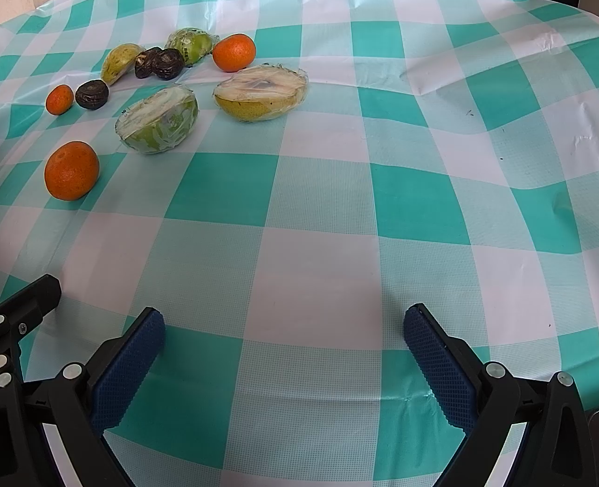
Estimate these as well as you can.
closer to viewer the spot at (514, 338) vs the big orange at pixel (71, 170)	the spot at (514, 338)
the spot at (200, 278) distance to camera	12.8 cm
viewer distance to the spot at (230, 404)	9.8 cm
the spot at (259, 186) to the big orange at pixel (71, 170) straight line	12.3 cm
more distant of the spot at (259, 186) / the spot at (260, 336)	the spot at (259, 186)
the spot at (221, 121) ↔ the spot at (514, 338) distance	23.8 cm
